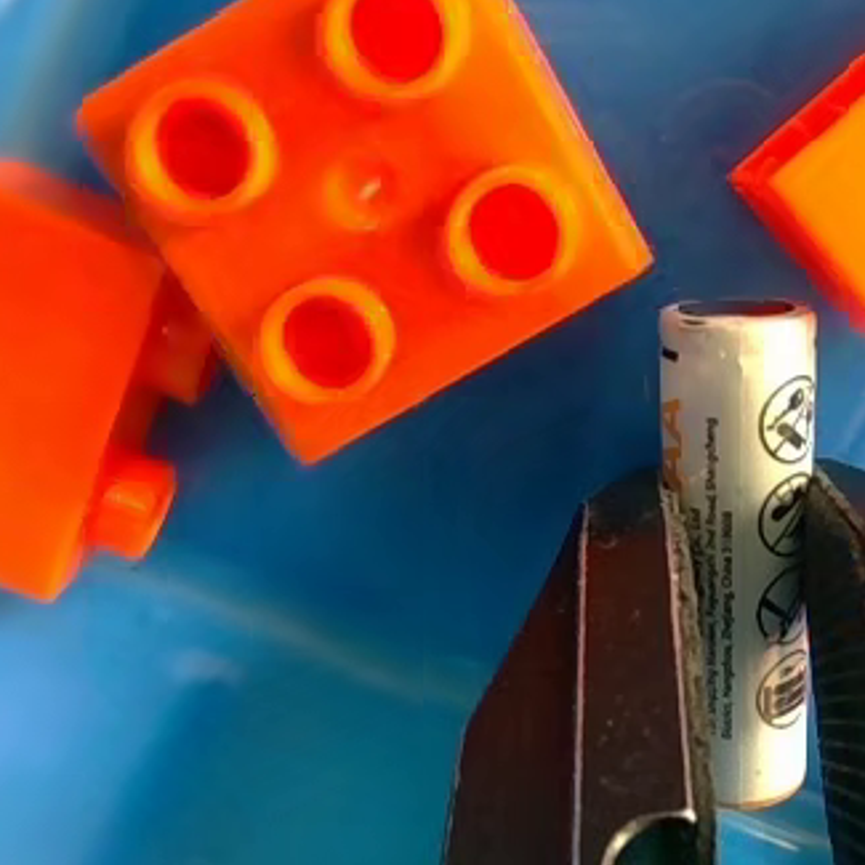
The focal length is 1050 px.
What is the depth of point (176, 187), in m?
0.079
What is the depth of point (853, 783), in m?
0.074
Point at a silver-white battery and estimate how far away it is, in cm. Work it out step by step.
Pixel: (738, 397)
Opposite edges: (739, 304), (739, 807)
Size in pixels = 807 − 304 = 503 px
Actual size ≈ 4.8 cm
Distance = focal length × actual size / size in pixels = 1050 × 4.8 / 503 = 10.0 cm
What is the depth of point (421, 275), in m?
0.084
